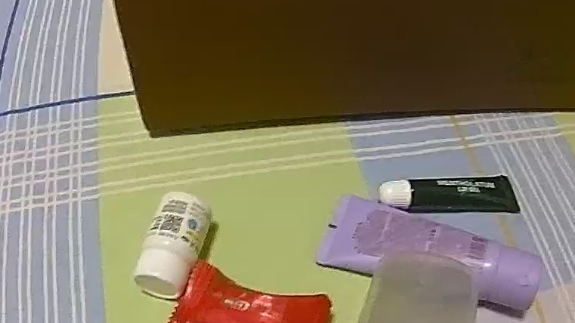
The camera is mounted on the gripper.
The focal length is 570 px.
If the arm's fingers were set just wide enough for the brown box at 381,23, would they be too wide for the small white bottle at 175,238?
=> Yes
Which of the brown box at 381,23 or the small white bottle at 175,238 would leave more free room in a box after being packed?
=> The small white bottle
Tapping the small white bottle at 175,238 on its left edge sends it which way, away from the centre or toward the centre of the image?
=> Toward the centre
